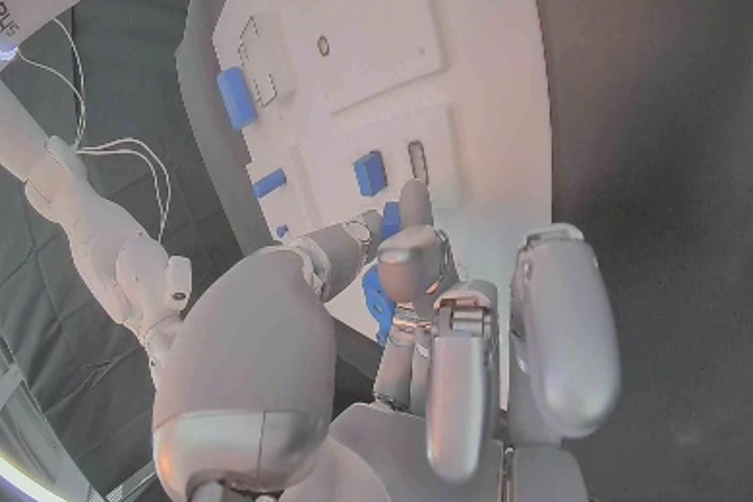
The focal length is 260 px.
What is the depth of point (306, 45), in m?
0.18
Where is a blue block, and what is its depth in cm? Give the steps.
Pixel: (233, 86)
Edges: (227, 71), (245, 124)
Apparent size = sqrt((245 - 227)^2 + (124 - 71)^2) = 56 px
True size ≈ 6.0 cm
Distance from the camera = focal length * true size / apparent size = 260 * 6.0 / 56 = 27.9 cm
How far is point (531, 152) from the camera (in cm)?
11.3
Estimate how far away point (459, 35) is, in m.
0.11
